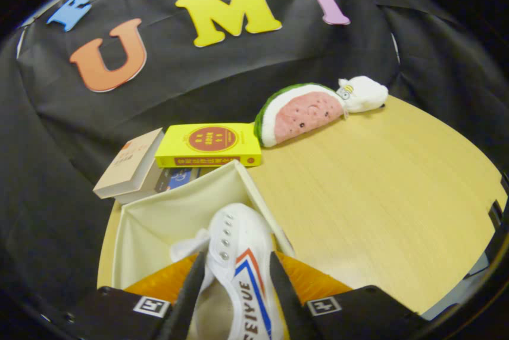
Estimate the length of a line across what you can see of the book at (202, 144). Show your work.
Real size ≈ 26.1 cm
Edges: (159, 145), (259, 144)
Size in the image = √((259 - 159)² + (145 - 144)²) = 100 px
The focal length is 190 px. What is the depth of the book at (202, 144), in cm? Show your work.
Distance from the camera = focal length · real size / size in the image = 190 · 26.1 / 100 = 49.6 cm
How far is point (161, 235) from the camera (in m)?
0.29
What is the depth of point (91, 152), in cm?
63.7
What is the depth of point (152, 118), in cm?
65.0
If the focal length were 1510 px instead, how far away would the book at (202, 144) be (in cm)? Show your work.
Distance from the camera = focal length · real size / size in the image = 1510 · 26.1 / 100 = 394.1 cm
